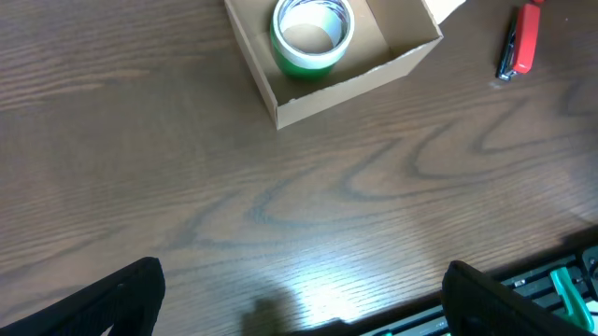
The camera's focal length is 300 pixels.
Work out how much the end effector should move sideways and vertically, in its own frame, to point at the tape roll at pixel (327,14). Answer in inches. right by 1.2 in; up by 3.1 in
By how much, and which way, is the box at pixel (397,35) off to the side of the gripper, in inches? right by 4.8 in
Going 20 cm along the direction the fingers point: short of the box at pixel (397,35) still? yes
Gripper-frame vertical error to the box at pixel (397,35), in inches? up by 2.2 in
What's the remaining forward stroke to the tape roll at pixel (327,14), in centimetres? approx. 33.8 cm
